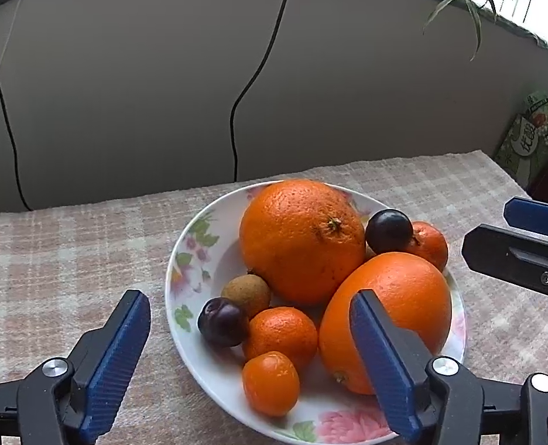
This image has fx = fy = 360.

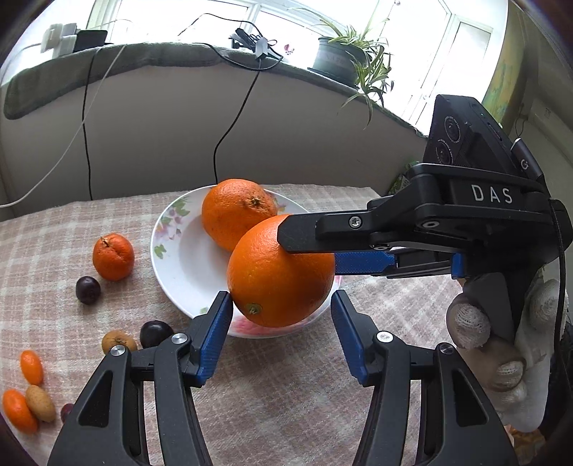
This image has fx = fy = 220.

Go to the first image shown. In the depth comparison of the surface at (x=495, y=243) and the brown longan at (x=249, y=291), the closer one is the surface at (x=495, y=243).
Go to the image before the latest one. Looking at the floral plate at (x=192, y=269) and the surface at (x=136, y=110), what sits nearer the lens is the floral plate at (x=192, y=269).
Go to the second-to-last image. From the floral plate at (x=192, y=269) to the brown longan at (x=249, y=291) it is 1.4 inches.
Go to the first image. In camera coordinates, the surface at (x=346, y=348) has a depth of 6.1 inches.
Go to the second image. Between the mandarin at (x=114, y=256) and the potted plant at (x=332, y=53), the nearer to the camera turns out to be the mandarin.
